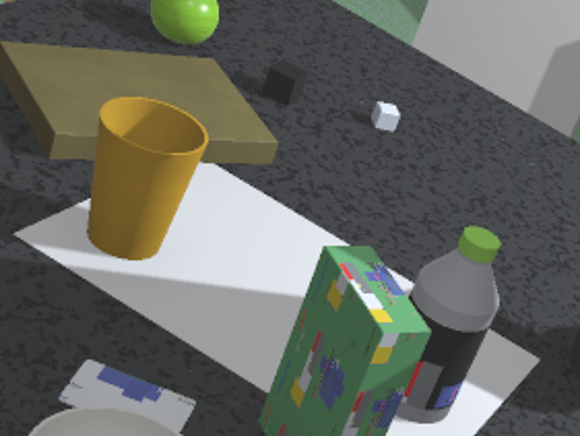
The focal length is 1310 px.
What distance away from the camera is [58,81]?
1.284 m

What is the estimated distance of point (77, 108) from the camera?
4.108ft

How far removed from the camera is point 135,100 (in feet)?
3.663

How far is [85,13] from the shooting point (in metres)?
1.486

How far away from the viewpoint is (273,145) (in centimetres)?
131.7

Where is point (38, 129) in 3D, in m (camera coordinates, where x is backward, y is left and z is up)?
(-1.237, 0.220, 0.077)

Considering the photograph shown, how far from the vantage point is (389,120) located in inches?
57.81

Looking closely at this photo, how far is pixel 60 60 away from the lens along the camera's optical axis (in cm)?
131.9

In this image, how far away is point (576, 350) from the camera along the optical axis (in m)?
1.171

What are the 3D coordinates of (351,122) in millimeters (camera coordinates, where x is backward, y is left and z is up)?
(-1466, -69, 105)

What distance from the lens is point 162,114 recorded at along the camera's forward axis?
1.127m
